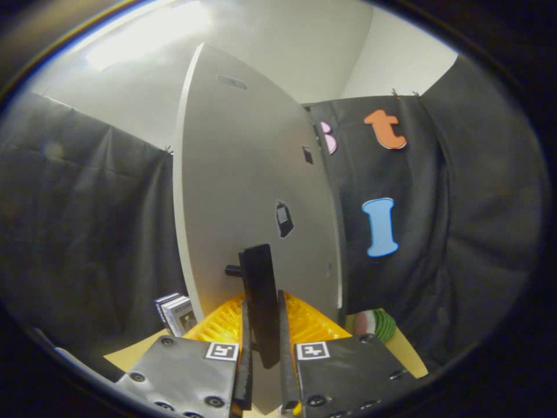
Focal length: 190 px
How far is the spot at 169,277 from me, looking through this camera? Measure in cm. A rough figure will do. 87
Measure the straight-line distance from the spot at 109,246 to the spot at 169,277. Measure in cm. A rough figure will do. 41
Tell me the distance from the viewpoint to the spot at 371,166. Measure in cm. A rough figure will do. 83
Which has more distance from the camera: the spot at 423,234 or the spot at 109,246? spot at 423,234
How far is the spot at 181,294 from me, looking through this camera? Measure in cm. A rough figure will do. 70
From the spot at 181,294, how far is the spot at 375,274? Measure in cm. A rough figure will do. 94
